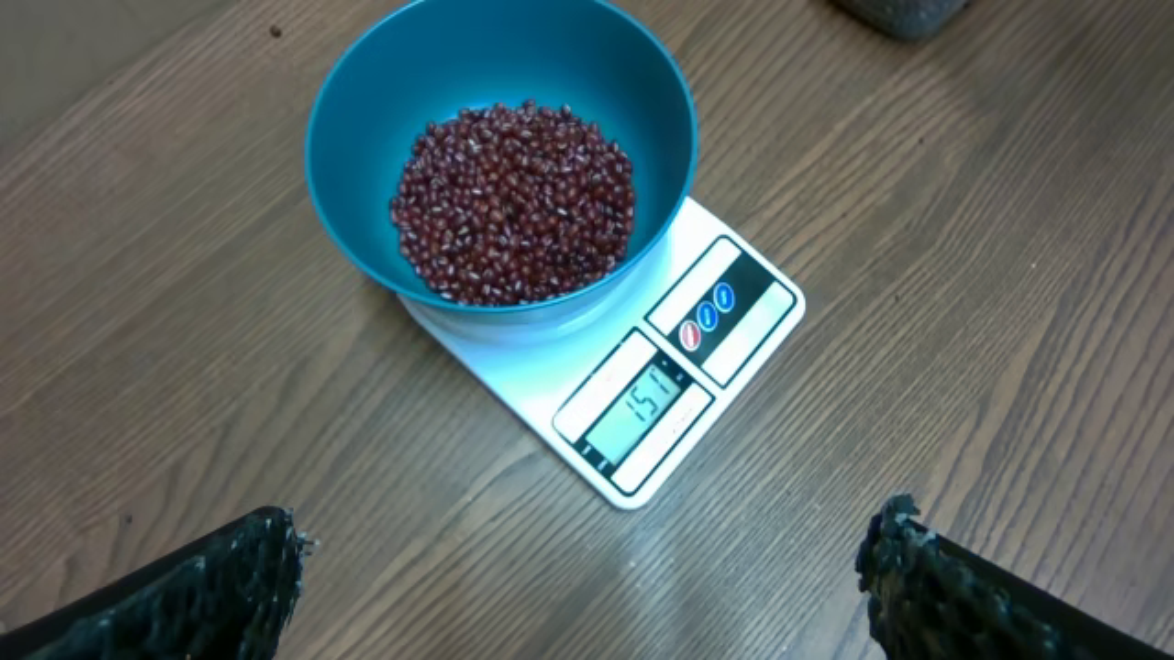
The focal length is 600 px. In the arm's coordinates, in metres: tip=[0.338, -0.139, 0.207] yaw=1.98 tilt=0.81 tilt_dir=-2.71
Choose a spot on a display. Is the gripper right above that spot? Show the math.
Display: pixel (642, 404)
Going straight down, the gripper lands at: (598, 546)
Offset right in the image ≈ 0.021 m
Offset up in the image ≈ 0.067 m
Image right, in the arm's axes = (cos(yaw), sin(yaw)) = (cos(1.98), sin(1.98)) = (-0.398, 0.917)
Image up, in the arm's axes = (-sin(yaw), cos(yaw)) = (-0.917, -0.398)
Move = offset right × image right + offset up × image up = 0.021 × (-0.398, 0.917) + 0.067 × (-0.917, -0.398) = (-0.070, -0.007) m
New position = tip + move = (0.338, -0.139) + (-0.070, -0.007) = (0.268, -0.146) m
Length of the move = √((-0.070)² + (-0.007)²) = 0.070 m
Lined up (within 0.02 m)? 0.070 ≥ 0.02, so no
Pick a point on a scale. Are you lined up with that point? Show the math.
Scale: pixel (620, 374)
Going straight down, the gripper lands at: (598, 546)
Offset right in the image ≈ 0.010 m
Offset up in the image ≈ 0.082 m
Image right, in the arm's axes = (cos(yaw), sin(yaw)) = (cos(1.98), sin(1.98)) = (-0.398, 0.917)
Image up, in the arm's axes = (-sin(yaw), cos(yaw)) = (-0.917, -0.398)
Move = offset right × image right + offset up × image up = 0.010 × (-0.398, 0.917) + 0.082 × (-0.917, -0.398) = (-0.079, -0.023) m
New position = tip + move = (0.338, -0.139) + (-0.079, -0.023) = (0.259, -0.162) m
Length of the move = √((-0.079)² + (-0.023)²) = 0.082 m
Lined up (within 0.02 m)? 0.082 ≥ 0.02, so no
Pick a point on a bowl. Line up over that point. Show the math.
Bowl: pixel (459, 54)
Going straight down, the gripper lands at: (598, 546)
Offset right in the image ≈ -0.073 m
Offset up in the image ≈ 0.231 m
Image right, in the arm's axes = (cos(yaw), sin(yaw)) = (cos(1.98), sin(1.98)) = (-0.398, 0.917)
Image up, in the arm's axes = (-sin(yaw), cos(yaw)) = (-0.917, -0.398)
Move = offset right × image right + offset up × image up = -0.073 × (-0.398, 0.917) + 0.231 × (-0.917, -0.398) = (-0.183, -0.159) m
New position = tip + move = (0.338, -0.139) + (-0.183, -0.159) = (0.155, -0.298) m
Length of the move = √((-0.183)² + (-0.159)²) = 0.242 m
Lined up before the move (within 0.02 m)? 0.242 ≥ 0.02, so no
